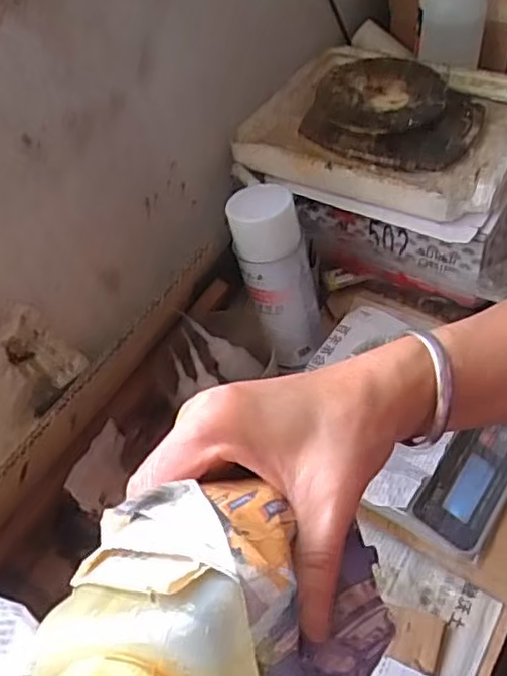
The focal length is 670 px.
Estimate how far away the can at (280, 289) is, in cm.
65.6
